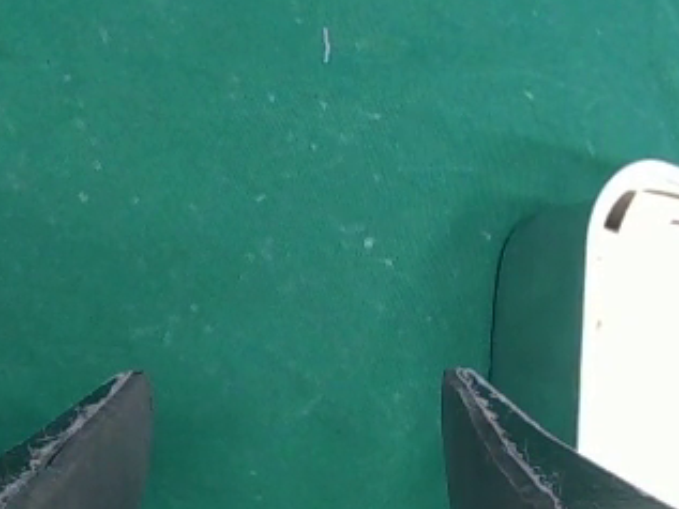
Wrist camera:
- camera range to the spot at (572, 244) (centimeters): 22
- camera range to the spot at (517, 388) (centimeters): 24
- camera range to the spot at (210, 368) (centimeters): 21
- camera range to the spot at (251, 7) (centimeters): 22
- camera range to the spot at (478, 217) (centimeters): 25
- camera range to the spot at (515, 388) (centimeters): 24
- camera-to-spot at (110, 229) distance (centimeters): 20
